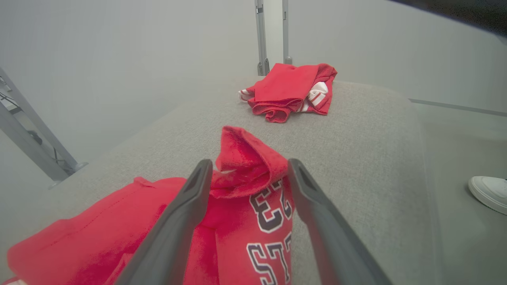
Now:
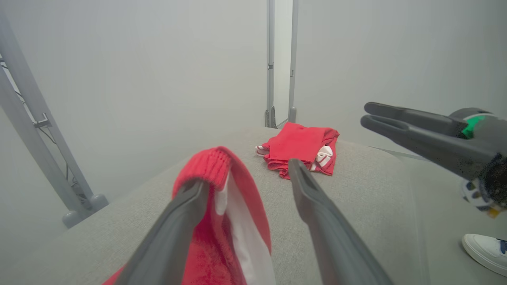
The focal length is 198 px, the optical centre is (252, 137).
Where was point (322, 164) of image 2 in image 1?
[315, 102]
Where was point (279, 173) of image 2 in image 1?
[266, 117]
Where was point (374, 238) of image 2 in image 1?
[374, 176]
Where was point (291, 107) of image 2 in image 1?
[286, 57]
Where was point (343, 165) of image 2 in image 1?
[340, 104]
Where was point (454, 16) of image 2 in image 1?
out of view
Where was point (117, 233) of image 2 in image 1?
[83, 193]
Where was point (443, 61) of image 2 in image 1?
out of view
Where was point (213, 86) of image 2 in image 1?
[194, 35]
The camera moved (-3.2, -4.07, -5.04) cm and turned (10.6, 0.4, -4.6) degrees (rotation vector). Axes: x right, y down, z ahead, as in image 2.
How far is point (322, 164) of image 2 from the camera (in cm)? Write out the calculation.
Same point in image 1: (315, 102)
Lens distortion: small
With the camera's turn undone = (315, 102) rotated by (-10.6, -0.4, 4.6) degrees = (314, 144)
Shift in y = 144 - 164 = -20 px
Pixels from centre = 144 - 137 = 7 px
Depth = (focal length * move down - pixels from centre * move ahead) / shift = (198 * (-4.07) - 7 * (-5.04)) / (-20) = (-805.86 - (-35.28)) / (-20) = -770.58 / (-20) = 38.5 cm
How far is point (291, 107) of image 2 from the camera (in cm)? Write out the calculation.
Same point in image 1: (286, 57)
Lens distortion: small
With the camera's turn undone = (286, 57) rotated by (-10.6, -0.4, 4.6) degrees = (287, 100)
Shift in y = 100 - 107 = -7 px, too small to triangulate
Depth by eye ≈ 122.2 cm
